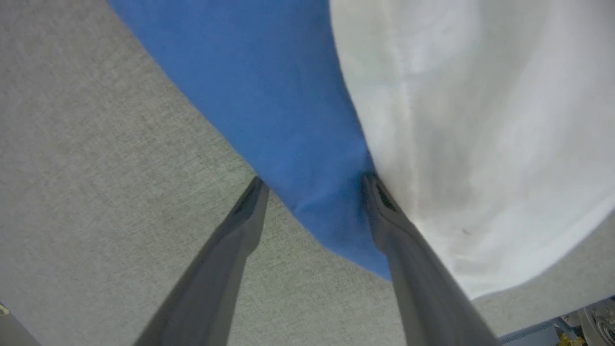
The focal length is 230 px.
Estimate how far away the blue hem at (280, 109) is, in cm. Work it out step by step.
Physical size ≈ 5.4 cm
Edges: (236, 150), (338, 58)
Apparent size = sqrt((338 - 236)^2 + (150 - 58)^2) = 137 px
Distance from the camera = focal length * physical size / apparent size = 230 * 5.4 / 137 = 9.1 cm
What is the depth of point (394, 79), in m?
0.085
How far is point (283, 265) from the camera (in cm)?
11.7
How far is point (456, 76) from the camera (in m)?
0.084
